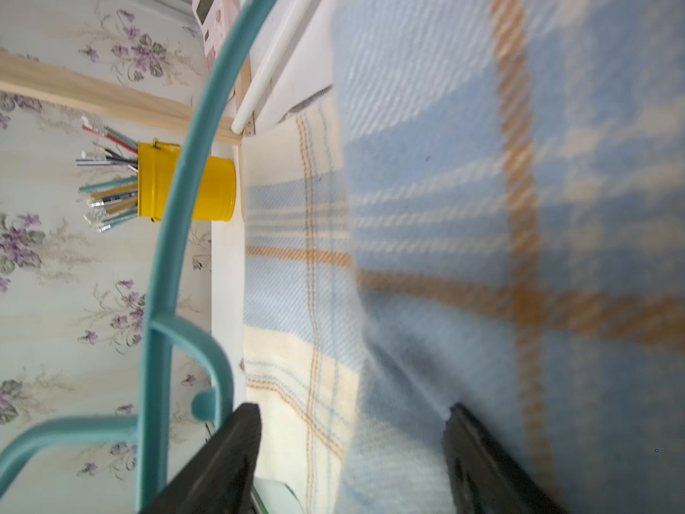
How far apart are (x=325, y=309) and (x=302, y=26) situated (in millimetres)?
226

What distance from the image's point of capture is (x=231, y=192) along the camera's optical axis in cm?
41.2

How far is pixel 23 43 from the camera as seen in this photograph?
448 mm

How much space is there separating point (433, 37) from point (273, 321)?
0.600 ft

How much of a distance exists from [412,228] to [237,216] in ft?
1.159

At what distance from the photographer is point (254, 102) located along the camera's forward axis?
32.0cm

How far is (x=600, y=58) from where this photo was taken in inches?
2.39

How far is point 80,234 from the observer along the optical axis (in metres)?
0.478

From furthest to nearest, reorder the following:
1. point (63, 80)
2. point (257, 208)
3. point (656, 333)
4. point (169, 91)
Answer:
point (169, 91)
point (63, 80)
point (257, 208)
point (656, 333)

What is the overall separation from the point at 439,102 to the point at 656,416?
0.090m

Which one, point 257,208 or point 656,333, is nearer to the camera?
point 656,333

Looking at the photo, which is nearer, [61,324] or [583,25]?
[583,25]

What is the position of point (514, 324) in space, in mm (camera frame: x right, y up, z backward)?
(49, -18, -82)

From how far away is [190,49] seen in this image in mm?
567

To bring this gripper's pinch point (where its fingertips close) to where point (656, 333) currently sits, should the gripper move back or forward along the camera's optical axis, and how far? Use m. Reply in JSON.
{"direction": "back", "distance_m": 0.036}

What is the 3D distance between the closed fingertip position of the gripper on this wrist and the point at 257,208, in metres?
0.163

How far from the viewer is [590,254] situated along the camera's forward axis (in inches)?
2.65

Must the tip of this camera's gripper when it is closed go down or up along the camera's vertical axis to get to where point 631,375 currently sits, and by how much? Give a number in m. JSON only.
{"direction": "up", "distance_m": 0.026}

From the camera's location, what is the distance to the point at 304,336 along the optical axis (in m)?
0.191

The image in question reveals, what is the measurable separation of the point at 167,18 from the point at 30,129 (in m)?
0.296

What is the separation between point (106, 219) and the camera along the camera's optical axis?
0.378 meters

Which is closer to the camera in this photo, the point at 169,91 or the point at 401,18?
the point at 401,18

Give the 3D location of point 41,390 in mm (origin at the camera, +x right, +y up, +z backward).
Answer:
(-465, -193, -452)

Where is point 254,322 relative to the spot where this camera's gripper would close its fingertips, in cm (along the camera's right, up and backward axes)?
(-7.1, 0.2, -13.2)

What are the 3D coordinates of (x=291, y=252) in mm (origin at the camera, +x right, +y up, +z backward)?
(-34, 3, -193)

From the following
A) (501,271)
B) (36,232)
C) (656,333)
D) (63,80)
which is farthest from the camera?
(36,232)

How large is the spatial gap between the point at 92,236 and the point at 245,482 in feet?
1.860
